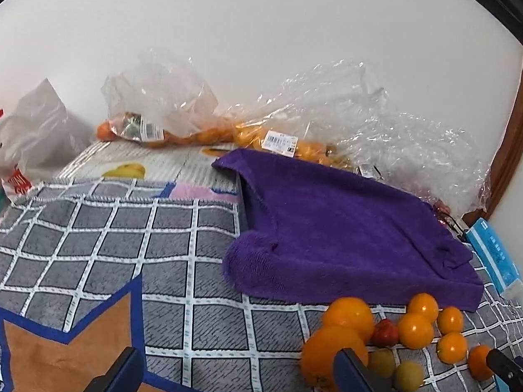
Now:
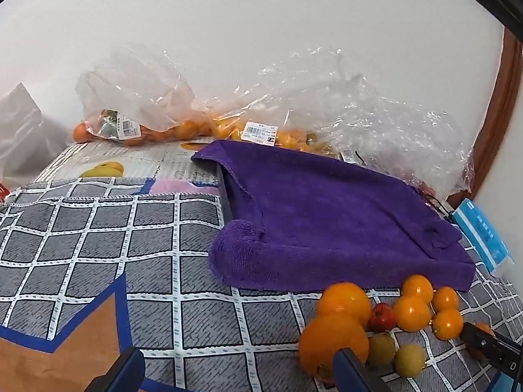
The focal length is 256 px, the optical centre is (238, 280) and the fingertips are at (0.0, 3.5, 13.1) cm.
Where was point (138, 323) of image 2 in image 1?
[151, 323]
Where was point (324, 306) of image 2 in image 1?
[329, 319]
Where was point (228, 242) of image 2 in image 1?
[242, 251]
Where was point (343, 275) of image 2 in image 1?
[356, 289]
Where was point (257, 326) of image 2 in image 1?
[264, 333]
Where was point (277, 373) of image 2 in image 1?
[279, 379]
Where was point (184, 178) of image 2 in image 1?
[204, 184]
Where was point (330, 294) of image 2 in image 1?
[336, 307]
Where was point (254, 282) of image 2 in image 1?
[265, 291]
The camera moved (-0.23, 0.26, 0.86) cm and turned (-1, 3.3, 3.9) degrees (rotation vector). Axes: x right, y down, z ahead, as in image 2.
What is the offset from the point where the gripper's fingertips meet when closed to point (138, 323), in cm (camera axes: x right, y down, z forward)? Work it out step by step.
Same point in image 1: (151, 323)
Lens distortion: small
Without the rotation = (151, 323) rotated by (1, -3.3, -3.9) degrees = (138, 326)
Parallax in y = 326 - 323 = 3 px, too small to triangulate
Depth by eye ≈ 14.8 cm
Right of the camera ≈ -6.2 cm
Down from the camera ≈ 2.7 cm
From the fingertips = (right, down, depth) - fingertips = (-6.2, 2.7, 14.8) - (0.0, 3.5, 13.1) = (-6.2, -0.8, 1.7) cm
Between the fingers? no
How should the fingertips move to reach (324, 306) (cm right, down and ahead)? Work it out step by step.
Same point in image 1: (329, 319)
Lens distortion: small
Without the rotation = (329, 319) rotated by (1, -3.3, -3.9) degrees = (315, 308)
Parallax in x = 315 - 324 = -9 px, too small to triangulate
Depth by eye ≈ 16.3 cm
Right of the camera ≈ 5.7 cm
Down from the camera ≈ 1.7 cm
From the fingertips = (right, down, depth) - fingertips = (5.7, 1.7, 16.3) - (0.0, 3.5, 13.1) = (5.7, -1.8, 3.2) cm
Between the fingers? no
